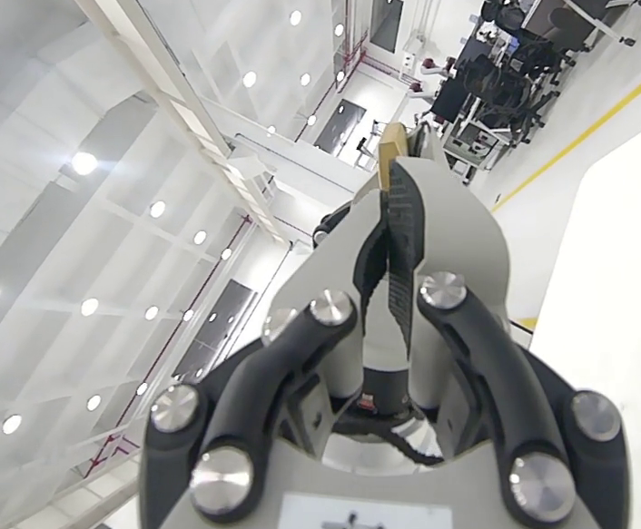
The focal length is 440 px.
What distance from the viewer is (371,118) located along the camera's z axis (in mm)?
7473

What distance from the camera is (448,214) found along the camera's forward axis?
115 mm

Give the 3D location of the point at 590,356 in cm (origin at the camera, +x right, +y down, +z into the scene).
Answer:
(28.6, 9.8, 44.9)

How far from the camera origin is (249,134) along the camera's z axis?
5363mm

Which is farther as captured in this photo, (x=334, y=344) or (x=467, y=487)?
(x=334, y=344)

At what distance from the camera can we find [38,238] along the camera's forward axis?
4268mm

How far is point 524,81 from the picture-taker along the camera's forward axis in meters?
4.261

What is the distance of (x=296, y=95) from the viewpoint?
7.152 m

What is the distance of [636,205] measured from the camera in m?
0.458

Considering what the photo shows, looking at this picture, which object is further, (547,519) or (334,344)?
(334,344)

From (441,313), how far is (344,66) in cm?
843.8

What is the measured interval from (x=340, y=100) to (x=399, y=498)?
8355 millimetres

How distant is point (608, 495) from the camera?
76mm

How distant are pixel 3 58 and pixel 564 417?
458.3 centimetres

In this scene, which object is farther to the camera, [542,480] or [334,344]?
[334,344]

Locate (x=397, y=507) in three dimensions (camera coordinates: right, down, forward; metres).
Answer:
(0.012, 0.038, 0.073)

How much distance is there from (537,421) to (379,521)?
32mm

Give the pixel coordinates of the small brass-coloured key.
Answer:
[392, 149]
